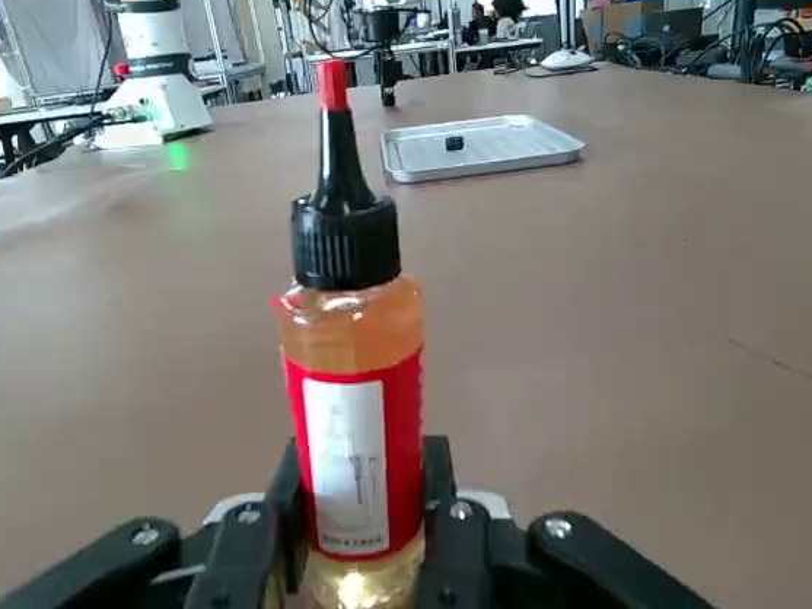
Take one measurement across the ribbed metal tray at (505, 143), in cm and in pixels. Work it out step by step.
Real size ~ 20.4 cm
Edge pixels: (382, 158), (570, 135)
Size in the image = sqrt((570 - 382)**2 + (158 - 135)**2) = 189 px
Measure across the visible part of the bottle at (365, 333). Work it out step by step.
Real size ~ 2.9 cm
Edge pixels: (280, 338), (421, 331)
Size in the image = sqrt((421 - 280)**2 + (338 - 331)**2) = 141 px
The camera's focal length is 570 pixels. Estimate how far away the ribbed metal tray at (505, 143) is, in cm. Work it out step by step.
Depth = focal length * real size / size in the image = 570 * 20.4 / 189 = 61.5 cm
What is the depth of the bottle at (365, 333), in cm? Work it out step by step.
Depth = focal length * real size / size in the image = 570 * 2.9 / 141 = 11.7 cm
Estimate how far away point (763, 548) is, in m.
0.15
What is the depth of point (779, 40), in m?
0.93
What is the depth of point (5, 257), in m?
0.48
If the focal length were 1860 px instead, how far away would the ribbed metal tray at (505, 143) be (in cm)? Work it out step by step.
Depth = focal length * real size / size in the image = 1860 * 20.4 / 189 = 200.8 cm
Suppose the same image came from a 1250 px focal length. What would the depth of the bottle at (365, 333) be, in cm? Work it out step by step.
Depth = focal length * real size / size in the image = 1250 * 2.9 / 141 = 25.7 cm
